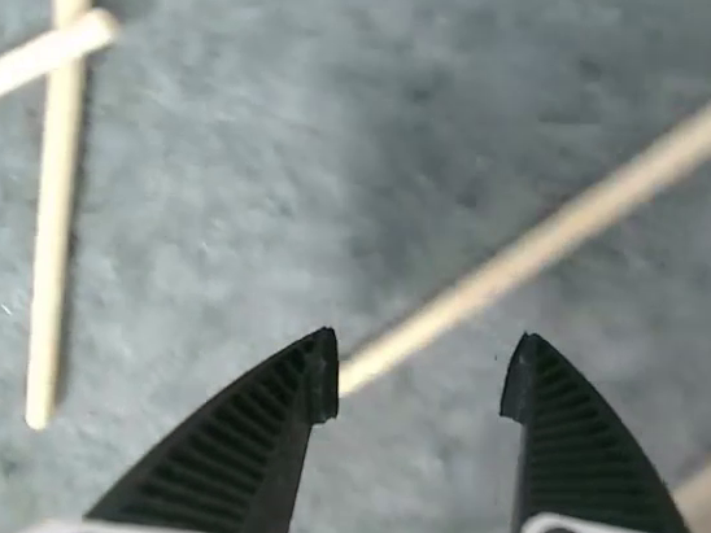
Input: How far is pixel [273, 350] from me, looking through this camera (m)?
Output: 0.139m.
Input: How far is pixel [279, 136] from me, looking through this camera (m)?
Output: 0.118m.
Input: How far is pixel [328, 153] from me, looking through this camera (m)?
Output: 0.118m.
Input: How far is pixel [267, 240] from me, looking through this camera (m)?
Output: 0.127m.
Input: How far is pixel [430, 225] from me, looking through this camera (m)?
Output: 0.123m.
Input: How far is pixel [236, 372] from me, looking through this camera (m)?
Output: 0.142m.
